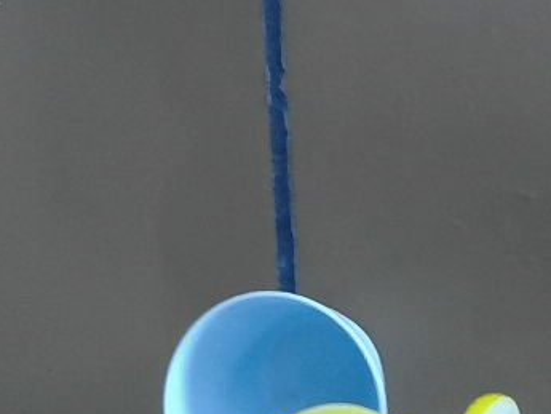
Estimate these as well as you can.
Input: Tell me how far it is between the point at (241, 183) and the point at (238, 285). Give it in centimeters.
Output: 4.8 cm
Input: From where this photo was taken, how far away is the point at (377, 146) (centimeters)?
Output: 33.3 cm
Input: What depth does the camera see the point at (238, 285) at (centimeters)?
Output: 34.6 cm
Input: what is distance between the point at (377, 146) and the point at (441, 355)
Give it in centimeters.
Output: 9.5 cm
